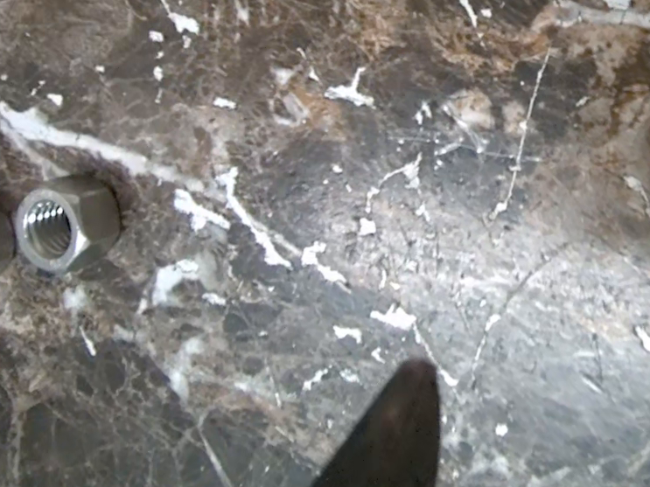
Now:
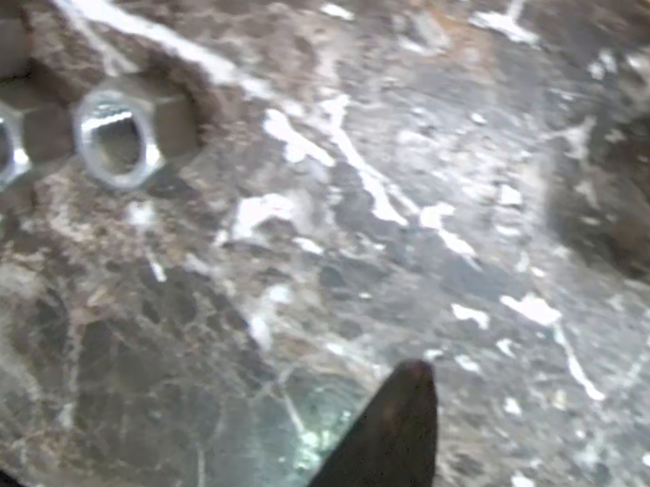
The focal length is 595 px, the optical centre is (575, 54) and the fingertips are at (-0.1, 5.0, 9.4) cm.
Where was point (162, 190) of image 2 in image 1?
[91, 273]
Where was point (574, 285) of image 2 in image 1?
[424, 291]
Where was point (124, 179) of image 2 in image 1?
[57, 263]
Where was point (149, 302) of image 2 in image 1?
[82, 376]
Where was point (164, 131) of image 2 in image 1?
[89, 218]
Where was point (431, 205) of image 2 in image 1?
[309, 245]
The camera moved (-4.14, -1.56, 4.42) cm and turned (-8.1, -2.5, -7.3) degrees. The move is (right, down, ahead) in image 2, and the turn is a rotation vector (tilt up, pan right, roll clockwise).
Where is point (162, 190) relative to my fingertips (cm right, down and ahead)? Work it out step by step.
Same point in image 1: (91, 273)
Lens distortion: small, but non-square pixels can throw off triangulation
Estimated depth ~ 15.6 cm
Right of the camera ~ -10.9 cm
Down from the camera ~ 3.3 cm
Offset = (right, down, depth) - fingertips = (-10.9, 3.3, 15.6) - (-0.1, 5.0, 9.4) = (-10.8, -1.7, 6.2) cm
Is that point where the fingertips would close? no
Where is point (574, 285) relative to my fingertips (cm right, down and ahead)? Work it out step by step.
Same point in image 1: (424, 291)
Lens distortion: small
Corrected for the turn = (424, 291) rotated by (8.1, 2.5, 7.3) degrees = (435, 178)
Disparity in x = 435 - 574 = -139 px
Pixels from centre = 435 - 575 = -140 px
Depth = (focal length * move right - pixels from centre * move ahead) / disparity = (595 * (-4.14) - (-140) * 4.42) / (-139) = (-2463.3 - (-618.8)) / (-139) = -1844.5 / (-139) = 13.3 cm
Right of the camera ~ 0.0 cm
Down from the camera ~ 4.8 cm
Offset = (right, down, depth) - fingertips = (0.0, 4.8, 13.3) - (-0.1, 5.0, 9.4) = (0.1, -0.2, 3.9) cm
Is that point where the fingertips would close? no
